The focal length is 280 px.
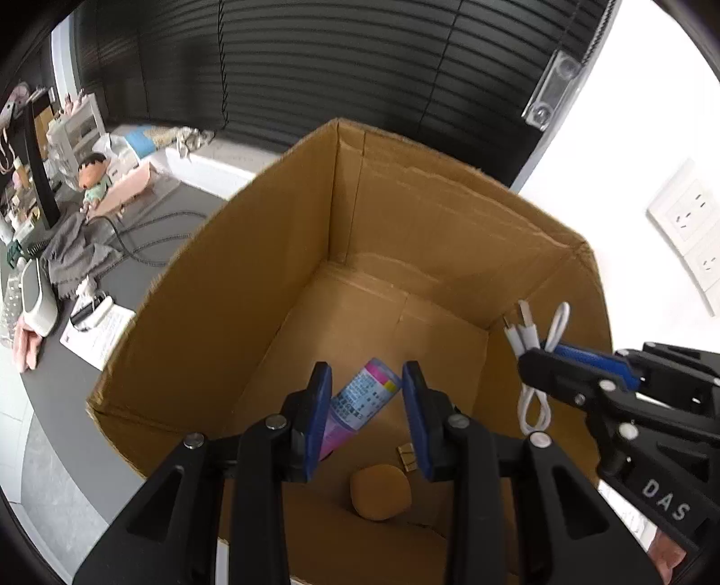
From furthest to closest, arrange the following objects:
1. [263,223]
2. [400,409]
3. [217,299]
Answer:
[400,409] > [263,223] > [217,299]

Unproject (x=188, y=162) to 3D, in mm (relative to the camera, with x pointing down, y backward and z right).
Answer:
(-258, -397, -326)

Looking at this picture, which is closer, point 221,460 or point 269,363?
point 221,460

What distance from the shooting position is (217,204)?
426mm

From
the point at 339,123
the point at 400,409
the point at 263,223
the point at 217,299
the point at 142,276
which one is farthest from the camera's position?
the point at 142,276

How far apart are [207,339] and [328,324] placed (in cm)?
17.9

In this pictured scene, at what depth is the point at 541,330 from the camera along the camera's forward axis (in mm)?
237

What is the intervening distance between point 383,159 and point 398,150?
0.02 meters

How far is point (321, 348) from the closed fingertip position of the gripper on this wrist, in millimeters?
203

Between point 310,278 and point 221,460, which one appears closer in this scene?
point 221,460

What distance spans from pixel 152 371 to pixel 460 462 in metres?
0.16

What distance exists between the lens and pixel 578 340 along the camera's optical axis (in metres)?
0.17

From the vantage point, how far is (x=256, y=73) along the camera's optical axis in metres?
0.25

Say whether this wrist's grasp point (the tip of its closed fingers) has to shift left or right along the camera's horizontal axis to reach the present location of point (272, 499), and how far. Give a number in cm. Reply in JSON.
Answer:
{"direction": "left", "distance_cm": 2.0}

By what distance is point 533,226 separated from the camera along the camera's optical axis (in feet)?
0.71

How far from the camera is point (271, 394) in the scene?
0.29m

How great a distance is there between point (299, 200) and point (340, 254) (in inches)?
5.96

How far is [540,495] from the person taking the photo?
0.144ft

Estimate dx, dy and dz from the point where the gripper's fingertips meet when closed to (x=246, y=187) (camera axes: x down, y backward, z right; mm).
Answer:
(-107, -25, -74)

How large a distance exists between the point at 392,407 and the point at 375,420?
0.083ft

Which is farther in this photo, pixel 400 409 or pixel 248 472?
pixel 400 409

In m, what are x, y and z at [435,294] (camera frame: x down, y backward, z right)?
(-0.008, -0.359, 0.098)

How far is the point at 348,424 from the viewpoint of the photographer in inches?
4.58

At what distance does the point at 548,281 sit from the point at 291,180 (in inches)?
10.66

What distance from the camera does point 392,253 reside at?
336 mm

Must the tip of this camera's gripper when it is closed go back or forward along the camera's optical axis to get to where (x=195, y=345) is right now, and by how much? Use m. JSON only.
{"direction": "forward", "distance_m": 0.035}

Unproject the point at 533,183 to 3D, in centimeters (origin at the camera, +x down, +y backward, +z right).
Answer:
(-10.7, -20.3, 15.8)
